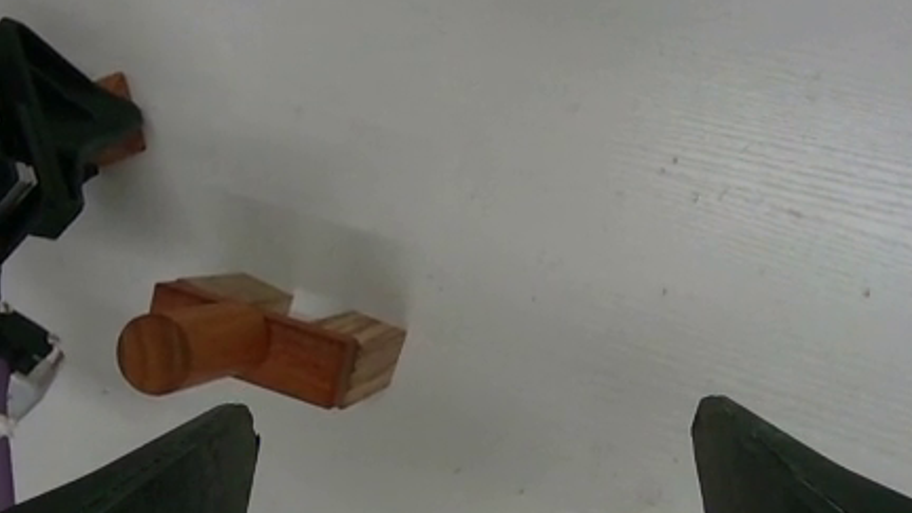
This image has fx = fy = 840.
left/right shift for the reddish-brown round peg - 10.7 cm to the left.
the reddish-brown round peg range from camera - 28.4 cm.
